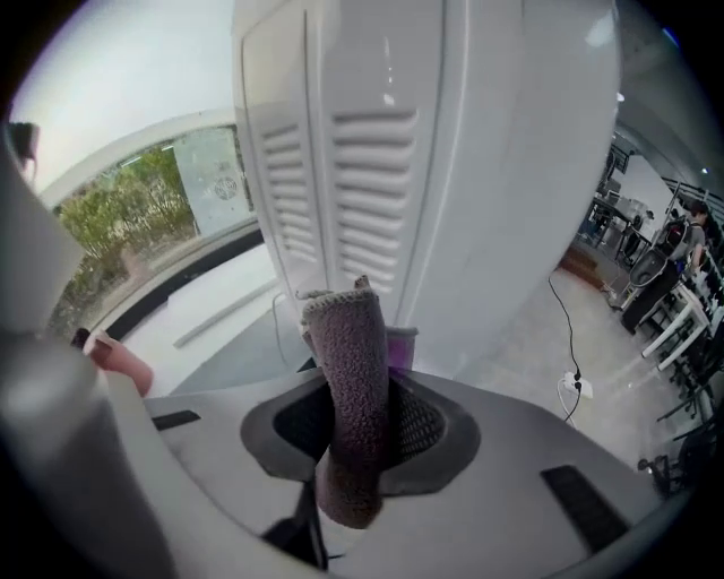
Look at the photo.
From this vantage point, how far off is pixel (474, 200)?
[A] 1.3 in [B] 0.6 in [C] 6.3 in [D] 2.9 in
D
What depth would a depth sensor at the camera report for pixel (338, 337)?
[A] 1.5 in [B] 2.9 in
B
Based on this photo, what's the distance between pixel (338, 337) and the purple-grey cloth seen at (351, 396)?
1.2 in
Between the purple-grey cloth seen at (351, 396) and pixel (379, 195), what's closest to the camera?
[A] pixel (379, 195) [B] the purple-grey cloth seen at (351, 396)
B
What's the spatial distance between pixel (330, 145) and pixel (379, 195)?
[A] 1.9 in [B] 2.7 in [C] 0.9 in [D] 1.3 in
A
